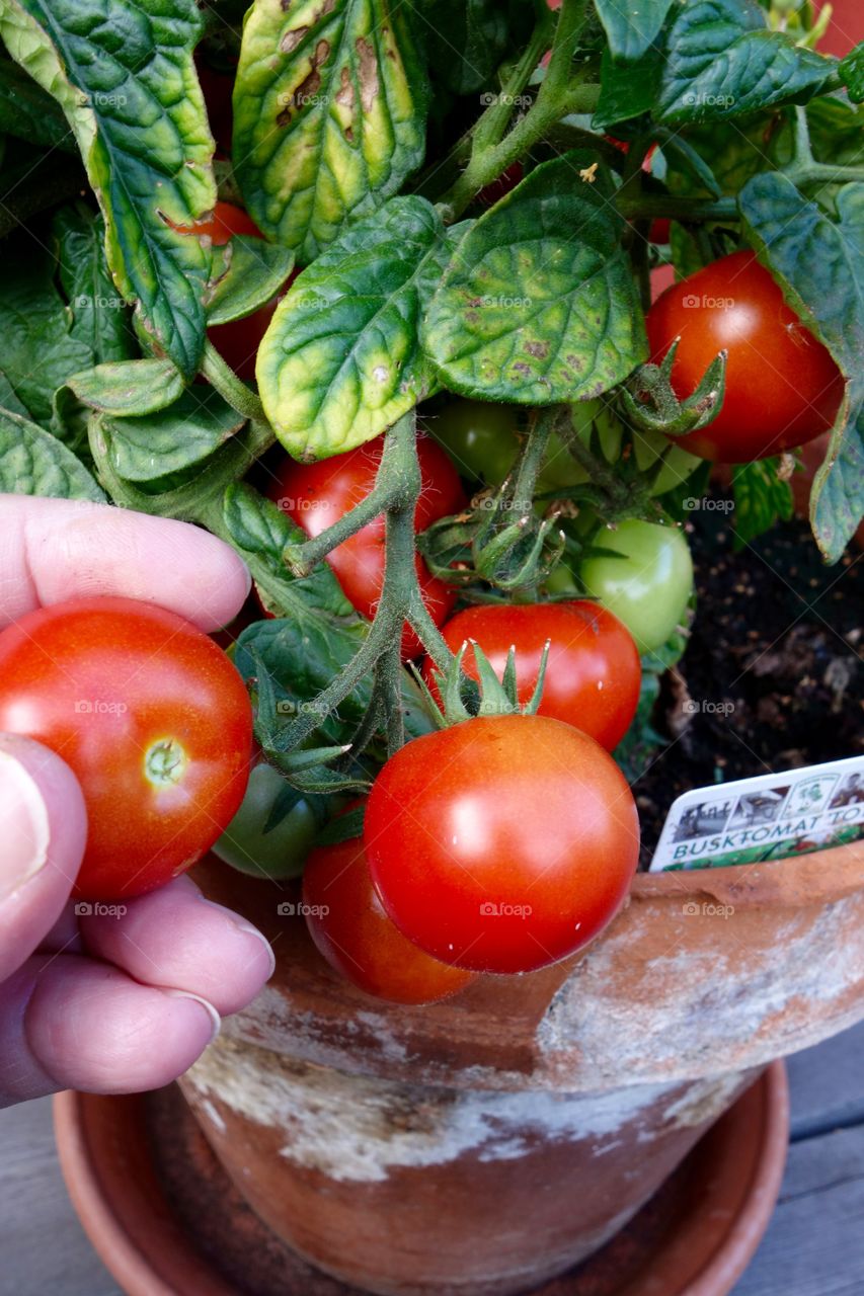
1. Before I do anything, I need to know how wide the green unripe tomato at (642, 578) is.
About 26 millimeters across.
2. Set the gripper width for the ripe red tomato at (501, 840): how wide is it?
I'd estimate 41 millimeters.
3. Give me the range from the camera to the green leaf at (355, 332).
The camera is 272 millimeters from the green leaf at (355, 332).
4. Find the true width of the green leaf at (355, 332).
Somewhere near 27 millimeters.
5. Which is the more faraway one, the green unripe tomato at (642, 578) or the ripe red tomato at (501, 840)?
That's the green unripe tomato.
